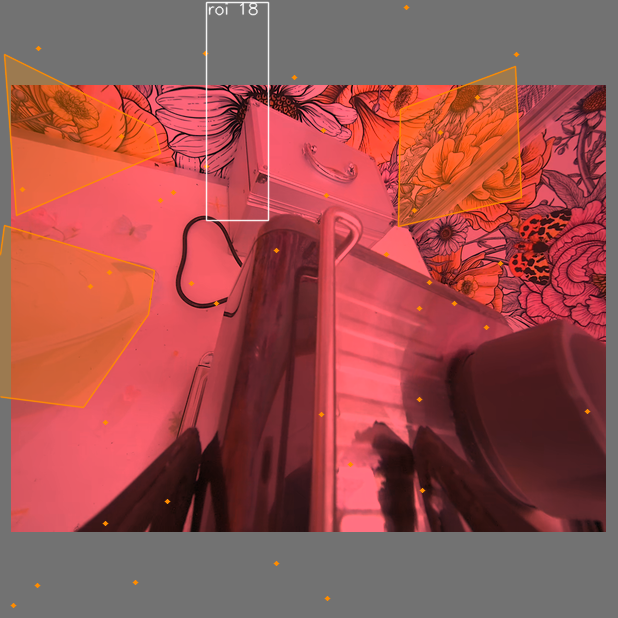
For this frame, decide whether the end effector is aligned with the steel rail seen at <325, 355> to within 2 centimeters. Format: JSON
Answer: {"value": false}
